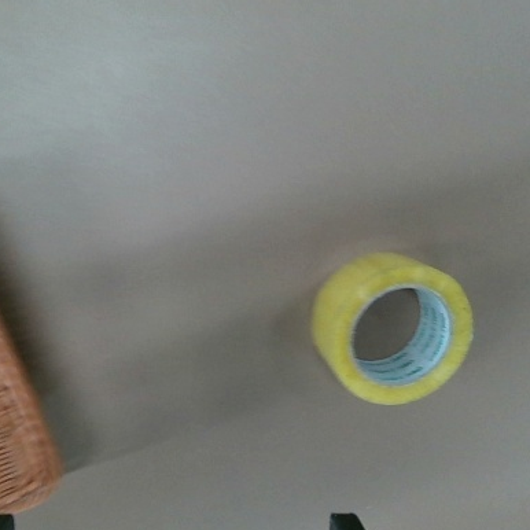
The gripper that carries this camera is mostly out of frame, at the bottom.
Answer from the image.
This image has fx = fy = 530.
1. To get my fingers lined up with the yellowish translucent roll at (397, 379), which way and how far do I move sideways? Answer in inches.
Right by 6.2 inches
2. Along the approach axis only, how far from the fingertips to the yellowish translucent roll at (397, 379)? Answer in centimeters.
Approximately 25.1 centimeters
